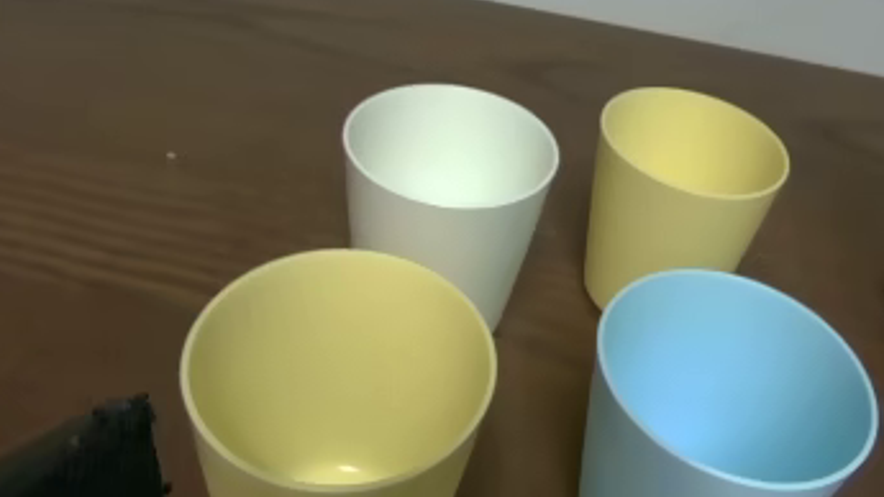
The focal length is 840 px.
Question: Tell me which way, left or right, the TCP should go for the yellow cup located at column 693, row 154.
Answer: Right.

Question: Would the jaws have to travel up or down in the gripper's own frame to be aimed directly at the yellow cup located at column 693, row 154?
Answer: It's down in the gripper's frame.

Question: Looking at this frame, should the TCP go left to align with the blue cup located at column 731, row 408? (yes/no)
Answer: No

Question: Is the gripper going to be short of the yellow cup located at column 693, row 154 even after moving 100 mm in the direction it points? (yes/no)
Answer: Yes

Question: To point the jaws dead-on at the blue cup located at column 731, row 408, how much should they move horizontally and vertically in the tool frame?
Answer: Move the gripper 0.063 m right and 0.126 m down.

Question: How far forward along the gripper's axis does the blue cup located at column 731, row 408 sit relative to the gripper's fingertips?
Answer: Around 0.135 m forward.

